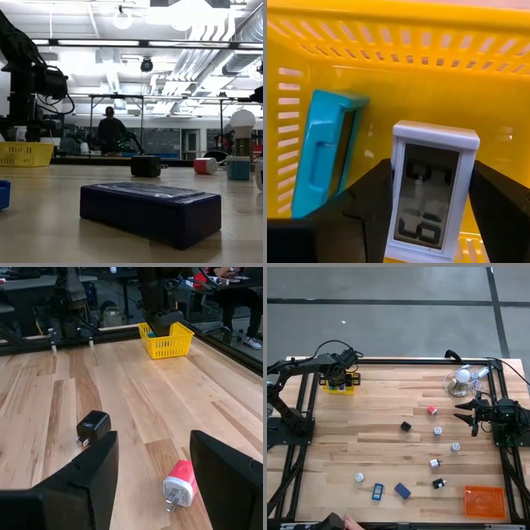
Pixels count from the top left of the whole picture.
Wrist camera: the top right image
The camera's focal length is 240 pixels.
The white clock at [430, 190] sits 0.5 in from the gripper's fingertips.
